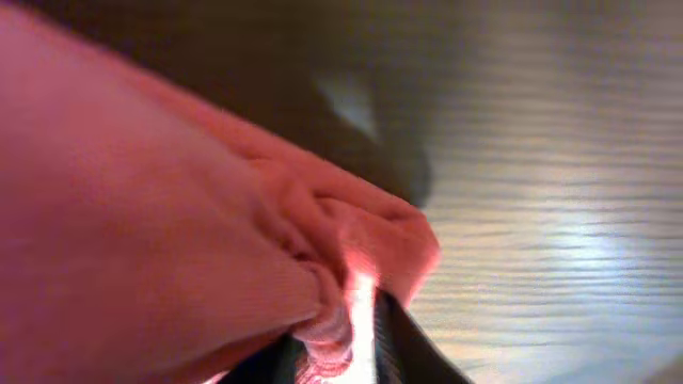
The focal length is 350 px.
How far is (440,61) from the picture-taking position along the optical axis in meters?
0.083

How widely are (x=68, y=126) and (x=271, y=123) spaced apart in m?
0.042

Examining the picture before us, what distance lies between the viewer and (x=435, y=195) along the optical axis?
0.342 feet

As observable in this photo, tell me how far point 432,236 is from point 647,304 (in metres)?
0.118

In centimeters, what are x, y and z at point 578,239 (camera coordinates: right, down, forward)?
(8.5, 1.7, 12.1)

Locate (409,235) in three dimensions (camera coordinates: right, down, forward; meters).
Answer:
(0.020, 0.013, 0.099)

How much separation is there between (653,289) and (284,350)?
0.158 m

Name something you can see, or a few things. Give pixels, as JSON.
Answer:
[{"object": "shirt", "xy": [140, 214]}]

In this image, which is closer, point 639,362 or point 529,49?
point 529,49

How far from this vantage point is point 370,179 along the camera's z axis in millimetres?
99

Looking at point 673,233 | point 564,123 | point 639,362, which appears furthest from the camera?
point 639,362

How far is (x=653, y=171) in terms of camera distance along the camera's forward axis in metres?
0.109

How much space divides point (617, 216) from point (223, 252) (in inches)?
5.02

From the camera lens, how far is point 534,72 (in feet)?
0.286

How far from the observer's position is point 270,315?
78mm

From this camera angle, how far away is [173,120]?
0.253 feet

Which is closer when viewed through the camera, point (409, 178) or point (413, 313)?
point (409, 178)

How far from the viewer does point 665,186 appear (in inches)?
4.43
